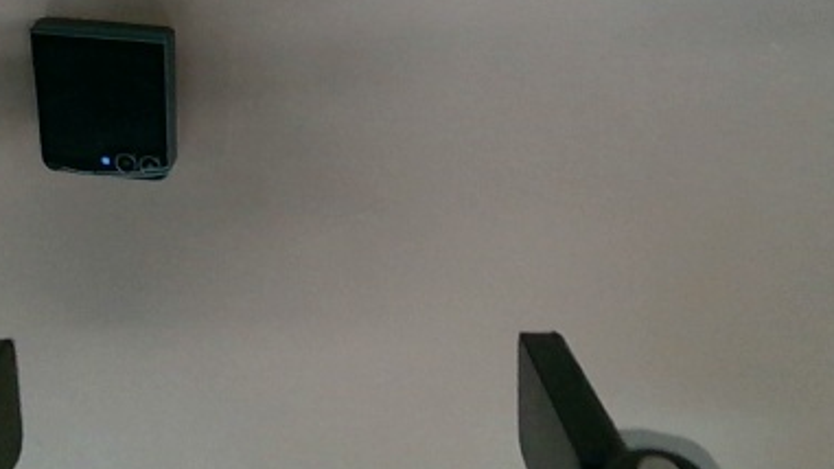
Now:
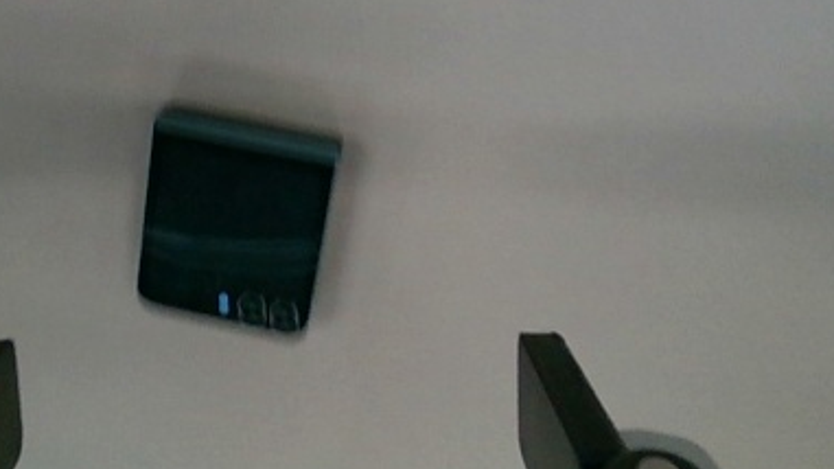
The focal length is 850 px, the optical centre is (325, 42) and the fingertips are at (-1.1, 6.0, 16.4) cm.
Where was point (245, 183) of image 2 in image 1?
[104, 67]
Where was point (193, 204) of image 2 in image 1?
[69, 86]
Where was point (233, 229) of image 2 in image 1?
[102, 103]
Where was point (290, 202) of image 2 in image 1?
[139, 77]
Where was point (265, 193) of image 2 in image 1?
[120, 72]
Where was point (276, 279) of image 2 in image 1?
[141, 139]
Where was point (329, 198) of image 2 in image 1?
[168, 70]
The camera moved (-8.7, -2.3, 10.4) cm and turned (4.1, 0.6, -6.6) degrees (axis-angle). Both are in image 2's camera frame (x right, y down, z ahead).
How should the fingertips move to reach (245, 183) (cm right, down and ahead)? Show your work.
Match in image 1: (104, 67)
Lens distortion: small
With the camera's turn undone = (104, 67) rotated by (-4.1, -0.6, 6.6) degrees = (89, 102)
Parallax in x = 89 - 245 = -156 px
Pixels from centre = 89 - 325 = -236 px
Depth = (focal length * move right - pixels from centre * move ahead) / parallax = (850 * (-8.7) - (-236) * 10.4) / (-156) = (-7395 - (-2454.4)) / (-156) = -4940.6 / (-156) = 31.7 cm
Right of the camera = (x - centre x) * depth / focal length = (245 - 325) * 31.7 / 850 = -3.0 cm
Down from the camera = (y - centre y) * depth / focal length = (183 - 42) * 31.7 / 850 = 5.3 cm
Offset = (right, down, depth) - fingertips = (-3.0, 5.3, 31.7) - (-1.1, 6.0, 16.4) = (-1.9, -0.7, 15.3) cm
Between the fingers? no
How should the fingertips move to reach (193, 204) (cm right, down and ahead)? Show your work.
Match in image 1: (69, 86)
Lens distortion: small
With the camera's turn undone = (69, 86) rotated by (-4.1, -0.6, 6.6) degrees = (51, 117)
Parallax in x = 51 - 193 = -142 px
Pixels from centre = 51 - 325 = -274 px
Depth = (focal length * move right - pixels from centre * move ahead) / parallax = (850 * (-8.7) - (-274) * 10.4) / (-142) = (-7395 - (-2849.6)) / (-142) = -4545.4 / (-142) = 32.0 cm
Right of the camera = (x - centre x) * depth / focal length = (193 - 325) * 32.0 / 850 = -5.0 cm
Down from the camera = (y - centre y) * depth / focal length = (204 - 42) * 32.0 / 850 = 6.1 cm
Offset = (right, down, depth) - fingertips = (-5.0, 6.1, 32.0) - (-1.1, 6.0, 16.4) = (-3.9, 0.1, 15.6) cm
Between the fingers? no
